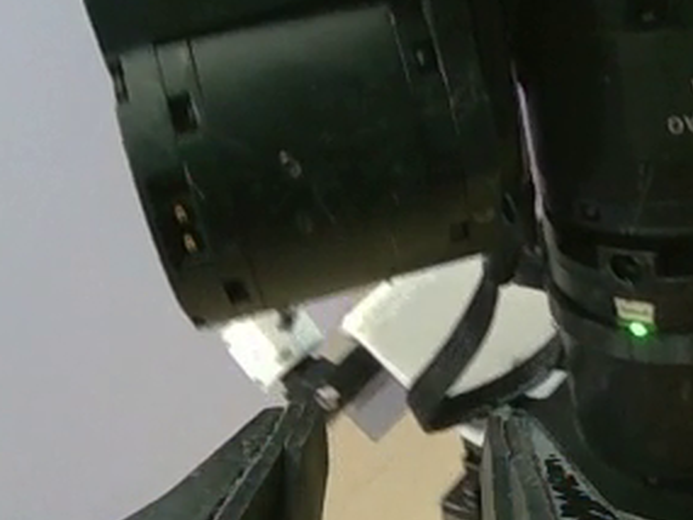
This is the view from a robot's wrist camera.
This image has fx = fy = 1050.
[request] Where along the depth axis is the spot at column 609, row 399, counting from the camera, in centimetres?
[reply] Somewhere near 19 cm.
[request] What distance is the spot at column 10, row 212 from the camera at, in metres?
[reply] Around 0.71 m.
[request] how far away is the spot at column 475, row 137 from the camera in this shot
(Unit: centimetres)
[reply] Looks like 15 cm.
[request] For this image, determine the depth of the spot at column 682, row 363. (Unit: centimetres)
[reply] Around 18 cm.
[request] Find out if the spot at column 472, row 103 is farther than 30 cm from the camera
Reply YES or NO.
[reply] NO
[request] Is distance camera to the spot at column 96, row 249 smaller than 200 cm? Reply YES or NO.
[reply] YES
